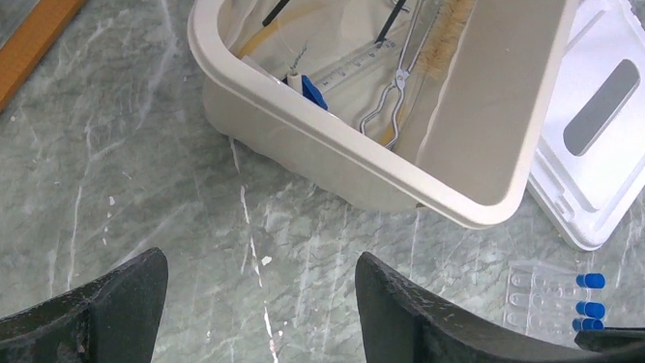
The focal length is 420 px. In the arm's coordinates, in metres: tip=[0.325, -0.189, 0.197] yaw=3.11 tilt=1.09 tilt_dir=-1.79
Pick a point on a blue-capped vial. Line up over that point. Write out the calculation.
Blue-capped vial: pixel (590, 309)
Going straight down, the gripper lands at: (190, 268)
Error right in the picture ≈ 0.311 m
Error up in the picture ≈ -0.030 m
Picture right, in the arm's axes = (cos(yaw), sin(yaw)) = (cos(3.11), sin(3.11)) = (-1.000, 0.032)
Picture up, in the arm's axes = (-sin(yaw), cos(yaw)) = (-0.032, -1.000)
Move = error right × picture right + error up × picture up = 0.311 × (-1.000, 0.032) + (-0.030) × (-0.032, -1.000) = (-0.310, 0.040) m
New position = tip + move = (0.325, -0.189) + (-0.310, 0.040) = (0.015, -0.149) m
Length of the move = √((-0.310)² + 0.040²) = 0.313 m
Lined up to begin with (within 0.02 m)? 0.313 ≥ 0.02, so no
